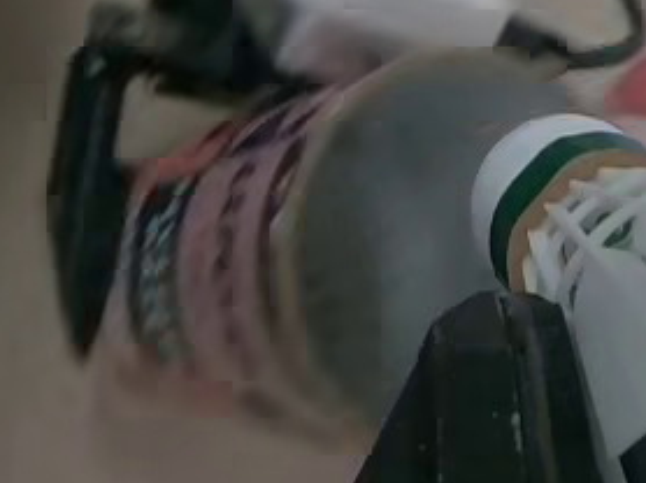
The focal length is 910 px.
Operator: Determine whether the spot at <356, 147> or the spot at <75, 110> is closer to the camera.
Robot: the spot at <356, 147>
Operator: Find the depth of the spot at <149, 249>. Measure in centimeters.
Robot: 19.6 centimetres
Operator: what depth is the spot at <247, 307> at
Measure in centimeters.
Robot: 14.3 centimetres
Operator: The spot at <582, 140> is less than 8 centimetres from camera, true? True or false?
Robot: false
